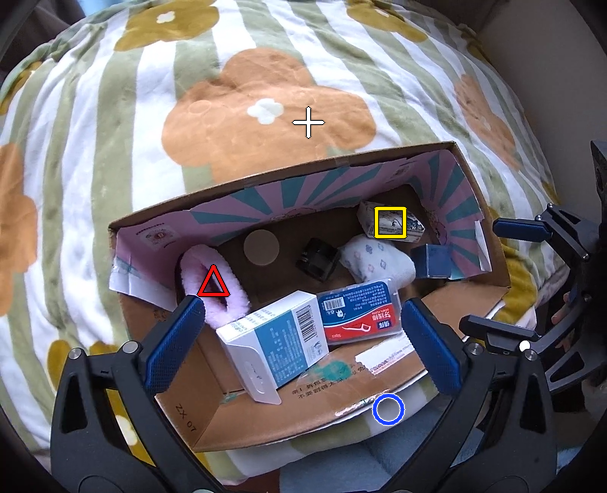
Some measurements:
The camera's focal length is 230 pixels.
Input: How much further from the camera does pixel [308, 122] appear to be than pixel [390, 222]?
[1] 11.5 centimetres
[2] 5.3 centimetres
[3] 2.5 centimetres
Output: [2]
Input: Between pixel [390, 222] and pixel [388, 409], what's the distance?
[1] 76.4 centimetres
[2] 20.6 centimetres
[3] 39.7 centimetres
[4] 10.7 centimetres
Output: [2]
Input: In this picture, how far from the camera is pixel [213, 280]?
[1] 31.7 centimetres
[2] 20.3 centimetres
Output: [2]
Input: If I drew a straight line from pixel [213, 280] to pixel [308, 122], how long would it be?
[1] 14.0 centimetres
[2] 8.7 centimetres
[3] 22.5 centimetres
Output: [3]
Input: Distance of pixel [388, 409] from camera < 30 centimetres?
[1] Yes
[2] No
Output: [1]
